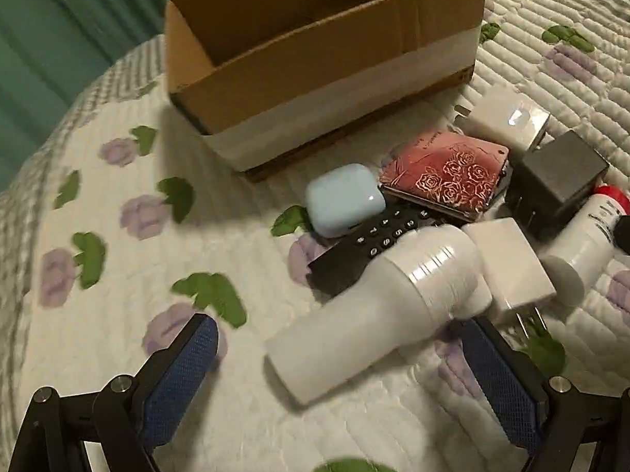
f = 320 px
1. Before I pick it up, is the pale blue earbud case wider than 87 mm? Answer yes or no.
no
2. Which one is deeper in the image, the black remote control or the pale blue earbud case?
pale blue earbud case
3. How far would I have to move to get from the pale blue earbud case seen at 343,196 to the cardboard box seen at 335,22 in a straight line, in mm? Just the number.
102
